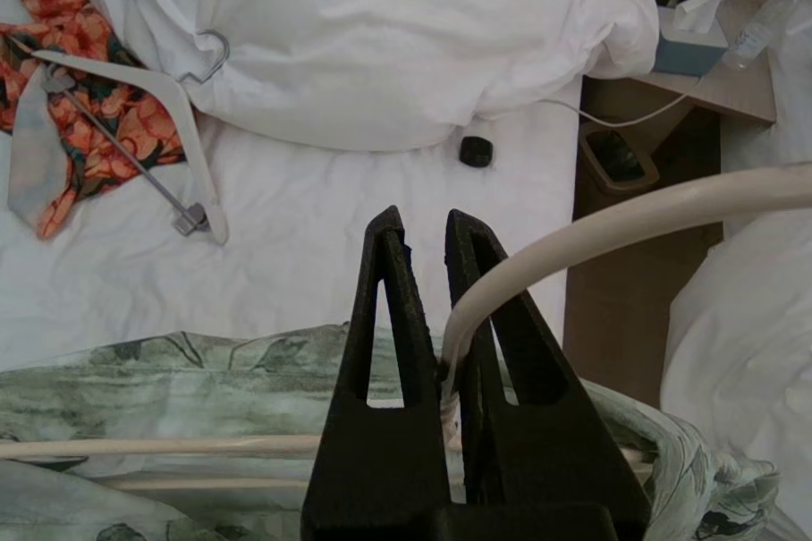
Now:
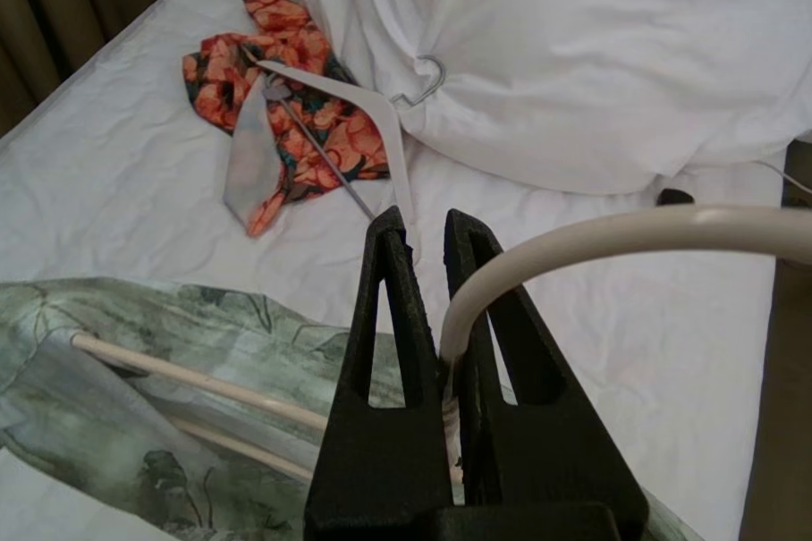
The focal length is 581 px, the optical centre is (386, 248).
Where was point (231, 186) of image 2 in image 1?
[15, 189]
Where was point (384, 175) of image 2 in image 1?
[183, 158]
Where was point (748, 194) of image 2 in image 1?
[545, 133]
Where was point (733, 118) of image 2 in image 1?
[509, 63]
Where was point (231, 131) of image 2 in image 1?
[10, 130]
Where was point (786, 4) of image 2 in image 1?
out of view
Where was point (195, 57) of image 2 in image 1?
out of view
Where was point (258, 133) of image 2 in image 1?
[39, 130]
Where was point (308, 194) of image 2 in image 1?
[102, 187]
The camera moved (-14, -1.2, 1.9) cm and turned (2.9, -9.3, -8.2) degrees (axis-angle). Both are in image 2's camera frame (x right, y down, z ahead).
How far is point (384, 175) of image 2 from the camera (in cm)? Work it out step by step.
In image 1: (183, 158)
Lens distortion: small
With the camera's turn undone = (183, 158) rotated by (-2.9, 9.3, 8.2) degrees = (297, 171)
Disparity in x = 297 - 384 = -87 px
Pixels from centre = 297 - 386 = -89 px
Depth = (focal length * move right - pixels from centre * move ahead) / disparity = (581 * (-14) - (-89) * 1.9) / (-87) = (-8134 - (-169.1)) / (-87) = -7964.9 / (-87) = 91.6 cm
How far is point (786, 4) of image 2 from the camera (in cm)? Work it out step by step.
In image 1: out of view, so can't triangulate
Estimated depth ~ 81.3 cm
